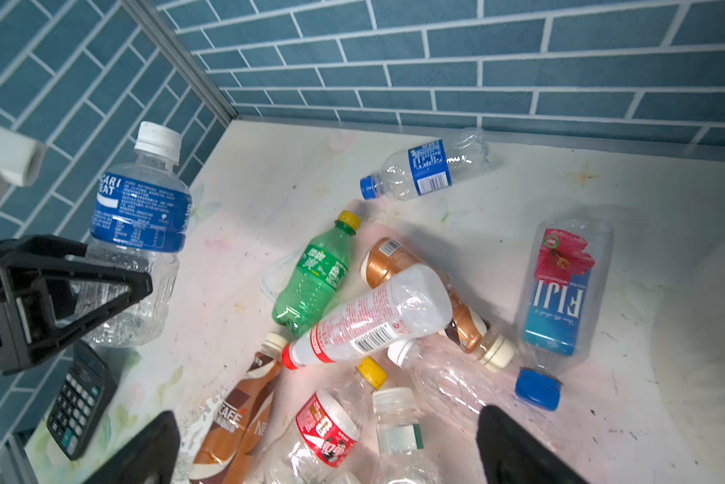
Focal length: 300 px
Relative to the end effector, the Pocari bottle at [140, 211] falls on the left.
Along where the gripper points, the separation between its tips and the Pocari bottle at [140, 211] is 13.3 centimeters.
